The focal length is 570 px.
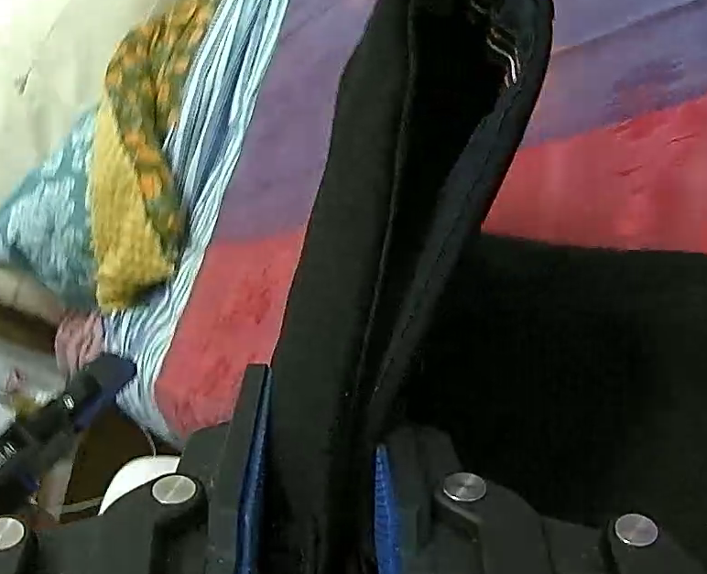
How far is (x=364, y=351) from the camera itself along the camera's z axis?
0.10 m

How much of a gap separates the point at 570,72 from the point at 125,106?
76.6 cm

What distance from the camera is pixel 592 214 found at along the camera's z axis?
262 mm

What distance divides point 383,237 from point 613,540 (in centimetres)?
6.3

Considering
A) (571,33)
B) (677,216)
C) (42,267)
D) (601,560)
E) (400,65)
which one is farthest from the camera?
(42,267)

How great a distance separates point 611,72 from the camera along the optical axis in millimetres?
279

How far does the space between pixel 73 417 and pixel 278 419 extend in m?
0.21

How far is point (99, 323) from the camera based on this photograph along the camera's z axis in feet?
3.32

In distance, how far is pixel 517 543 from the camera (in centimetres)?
6.9

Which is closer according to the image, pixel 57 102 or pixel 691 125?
pixel 691 125

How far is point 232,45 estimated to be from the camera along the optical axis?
843 millimetres

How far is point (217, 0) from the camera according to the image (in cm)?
92.6

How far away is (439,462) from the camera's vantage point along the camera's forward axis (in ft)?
0.30

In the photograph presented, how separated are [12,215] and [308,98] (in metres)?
0.70

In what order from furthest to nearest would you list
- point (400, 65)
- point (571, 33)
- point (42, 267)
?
point (42, 267) > point (571, 33) > point (400, 65)

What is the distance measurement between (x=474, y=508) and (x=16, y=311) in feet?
4.25

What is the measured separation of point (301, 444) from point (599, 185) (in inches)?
9.00

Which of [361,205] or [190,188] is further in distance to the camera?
[190,188]

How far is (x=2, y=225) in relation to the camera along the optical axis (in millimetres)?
948

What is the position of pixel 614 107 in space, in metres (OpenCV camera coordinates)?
(0.143, -0.093, 0.270)

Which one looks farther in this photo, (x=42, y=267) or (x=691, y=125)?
(x=42, y=267)

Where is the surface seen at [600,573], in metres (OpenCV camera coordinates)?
(0.034, 0.040, 0.066)

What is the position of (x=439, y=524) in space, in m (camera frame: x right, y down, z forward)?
(0.013, 0.035, 0.078)
